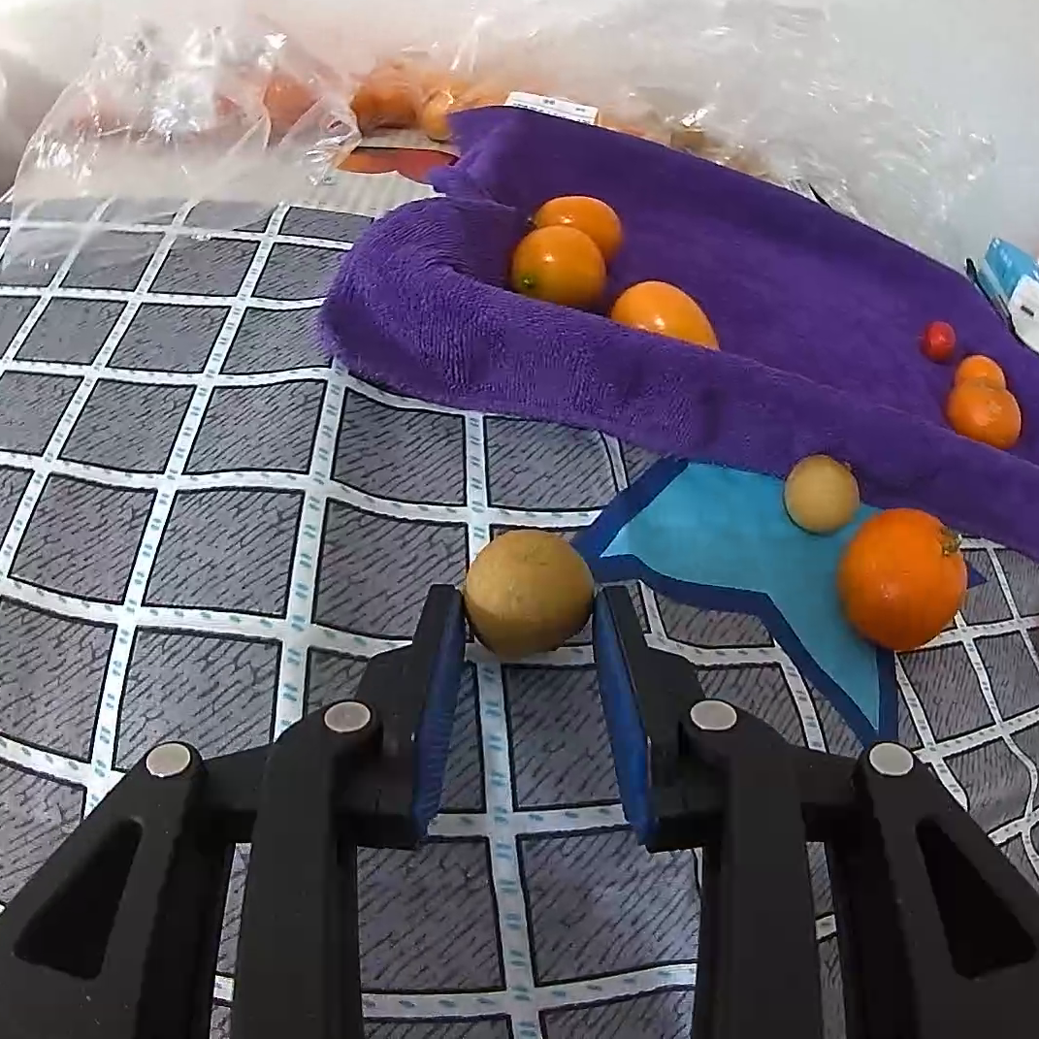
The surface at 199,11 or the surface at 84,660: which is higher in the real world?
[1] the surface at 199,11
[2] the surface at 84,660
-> 1
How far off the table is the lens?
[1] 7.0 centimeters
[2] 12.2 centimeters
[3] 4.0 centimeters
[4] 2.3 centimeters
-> 2
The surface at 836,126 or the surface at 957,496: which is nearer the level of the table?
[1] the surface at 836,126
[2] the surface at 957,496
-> 2
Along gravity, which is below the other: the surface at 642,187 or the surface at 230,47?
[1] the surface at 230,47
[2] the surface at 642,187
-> 2
